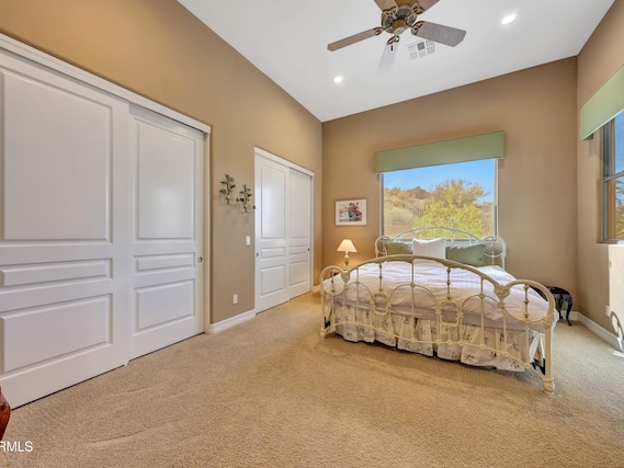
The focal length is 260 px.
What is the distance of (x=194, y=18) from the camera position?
2820 millimetres

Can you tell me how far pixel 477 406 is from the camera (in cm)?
179

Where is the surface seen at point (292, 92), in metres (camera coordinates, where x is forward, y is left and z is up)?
(4.38, 0.34, 2.38)

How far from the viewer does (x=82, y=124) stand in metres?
2.02

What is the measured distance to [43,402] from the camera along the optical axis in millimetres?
1763

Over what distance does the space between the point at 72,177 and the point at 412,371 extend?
124 inches

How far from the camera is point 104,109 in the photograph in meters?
2.15

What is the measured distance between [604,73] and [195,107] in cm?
454

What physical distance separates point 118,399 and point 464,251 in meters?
4.23

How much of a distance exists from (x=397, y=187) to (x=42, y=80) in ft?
15.2

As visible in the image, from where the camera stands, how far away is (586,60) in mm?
3381

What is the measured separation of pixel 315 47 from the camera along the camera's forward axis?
3.32m

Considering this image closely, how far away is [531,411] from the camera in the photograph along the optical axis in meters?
1.74

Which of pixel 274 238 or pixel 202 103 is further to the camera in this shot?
pixel 274 238

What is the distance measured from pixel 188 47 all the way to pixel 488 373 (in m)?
4.26

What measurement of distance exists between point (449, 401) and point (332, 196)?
4.11m

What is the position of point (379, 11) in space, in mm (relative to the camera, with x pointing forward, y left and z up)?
(2813, -720, 2378)

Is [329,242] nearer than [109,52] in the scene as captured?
No

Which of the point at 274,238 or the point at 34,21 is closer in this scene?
the point at 34,21

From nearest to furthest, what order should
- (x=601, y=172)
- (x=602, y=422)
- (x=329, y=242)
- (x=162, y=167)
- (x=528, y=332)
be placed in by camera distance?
(x=602, y=422) < (x=528, y=332) < (x=162, y=167) < (x=601, y=172) < (x=329, y=242)

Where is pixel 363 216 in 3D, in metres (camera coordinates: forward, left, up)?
(5.10, -0.99, 0.34)

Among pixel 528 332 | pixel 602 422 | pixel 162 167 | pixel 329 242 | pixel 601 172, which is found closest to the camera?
pixel 602 422

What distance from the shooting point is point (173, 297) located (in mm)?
2735
